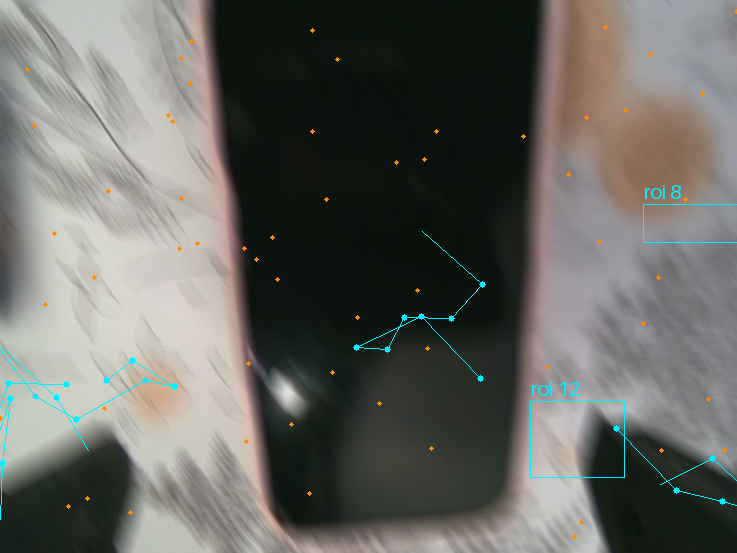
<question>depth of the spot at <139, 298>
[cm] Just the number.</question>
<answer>12.7</answer>
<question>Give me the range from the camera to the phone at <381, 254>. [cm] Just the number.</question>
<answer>12.1</answer>
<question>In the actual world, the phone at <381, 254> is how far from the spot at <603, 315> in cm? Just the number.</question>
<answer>6.8</answer>
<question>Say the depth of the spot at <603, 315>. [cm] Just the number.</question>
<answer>14.0</answer>
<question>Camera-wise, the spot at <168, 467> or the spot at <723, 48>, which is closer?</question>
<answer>spot at <723, 48></answer>
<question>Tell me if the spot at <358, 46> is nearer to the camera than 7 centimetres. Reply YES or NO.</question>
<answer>NO</answer>
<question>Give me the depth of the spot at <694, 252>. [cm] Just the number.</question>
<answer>13.6</answer>
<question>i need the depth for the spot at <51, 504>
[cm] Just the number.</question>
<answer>7.2</answer>
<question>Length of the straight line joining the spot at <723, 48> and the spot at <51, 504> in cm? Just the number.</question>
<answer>16.6</answer>
